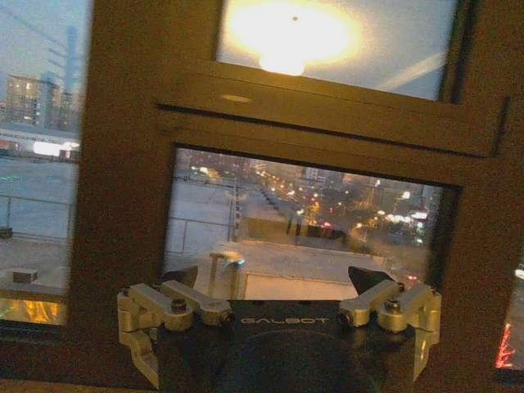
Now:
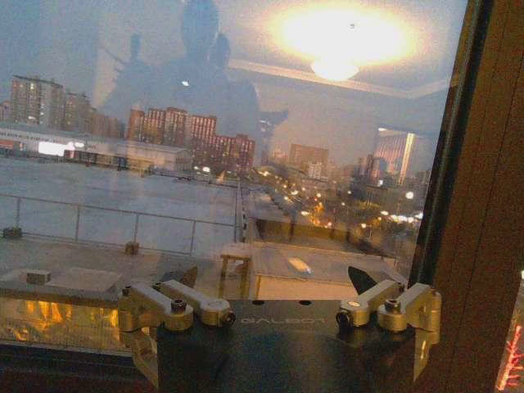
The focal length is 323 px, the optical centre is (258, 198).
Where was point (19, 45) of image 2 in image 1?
out of view
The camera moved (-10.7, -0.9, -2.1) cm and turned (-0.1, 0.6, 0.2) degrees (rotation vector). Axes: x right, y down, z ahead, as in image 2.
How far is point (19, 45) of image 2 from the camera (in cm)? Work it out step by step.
Same point in image 1: out of view, so can't triangulate
Depth by eye ≈ 51.8 cm
